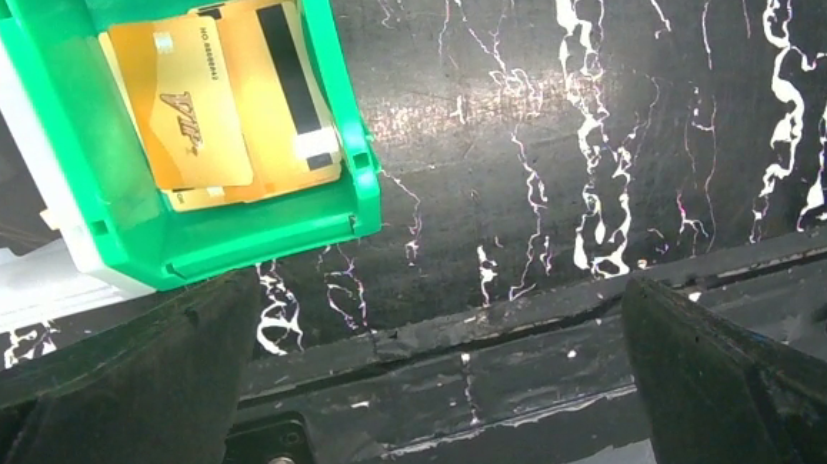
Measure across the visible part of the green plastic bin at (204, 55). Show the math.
Actual size ≈ 11.8 cm
Endpoints: (33, 103), (332, 21)
Size in the image = √((332 - 33)² + (103 - 21)²) = 310 px
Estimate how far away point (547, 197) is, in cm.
38.7
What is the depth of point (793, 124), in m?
0.408
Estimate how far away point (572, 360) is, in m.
0.440
